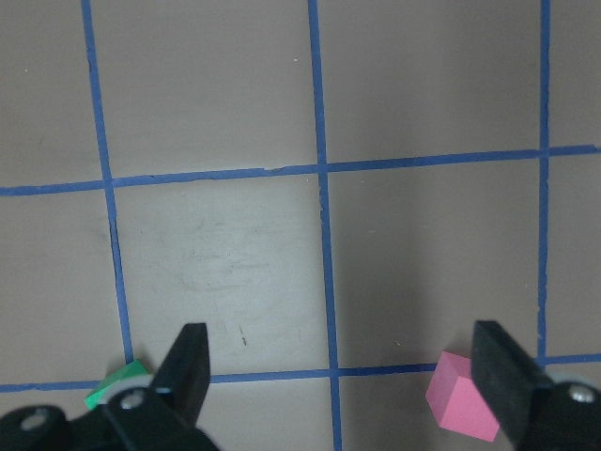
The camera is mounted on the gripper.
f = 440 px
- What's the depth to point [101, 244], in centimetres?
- 49.5 centimetres
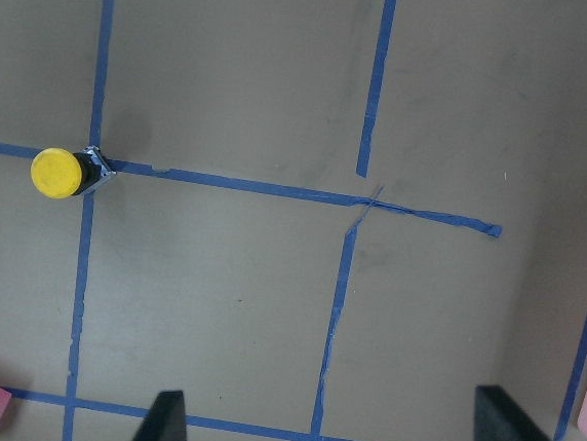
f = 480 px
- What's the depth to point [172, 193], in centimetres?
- 43.7 centimetres
